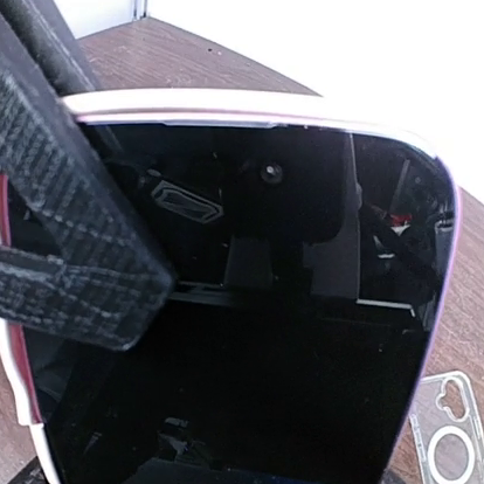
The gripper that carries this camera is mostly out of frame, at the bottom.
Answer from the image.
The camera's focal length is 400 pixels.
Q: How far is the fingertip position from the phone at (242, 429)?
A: 3.1 centimeters
